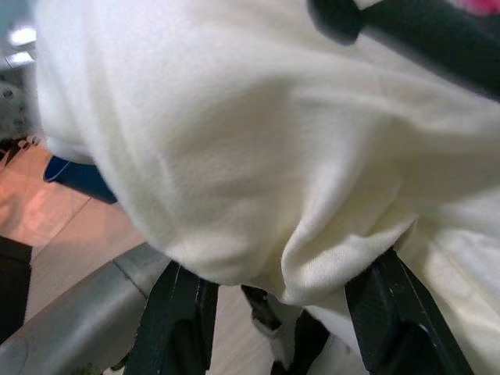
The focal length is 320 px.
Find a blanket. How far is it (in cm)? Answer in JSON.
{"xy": [258, 156], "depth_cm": 6.1}
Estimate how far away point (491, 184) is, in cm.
7.3
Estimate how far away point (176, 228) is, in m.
0.065
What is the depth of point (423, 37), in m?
0.065
